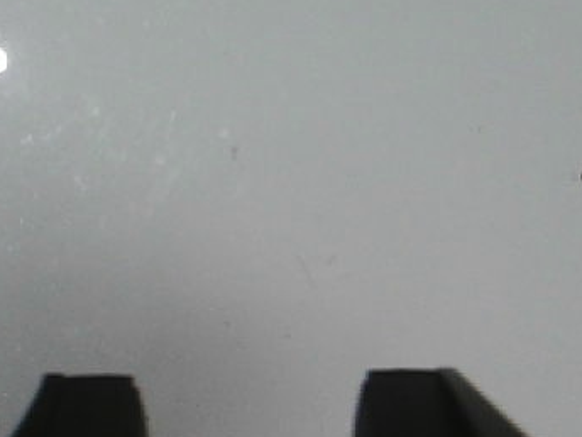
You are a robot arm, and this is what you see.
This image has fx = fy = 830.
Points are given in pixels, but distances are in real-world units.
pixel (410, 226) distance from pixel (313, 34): 10.1 centimetres
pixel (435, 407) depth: 10.6 centimetres
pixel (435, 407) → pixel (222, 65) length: 29.1 centimetres
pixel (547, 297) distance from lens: 35.3 centimetres
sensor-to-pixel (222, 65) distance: 37.7 centimetres
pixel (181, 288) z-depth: 34.0 centimetres
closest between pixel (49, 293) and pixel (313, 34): Pixel (49, 293)
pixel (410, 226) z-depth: 35.9 centimetres
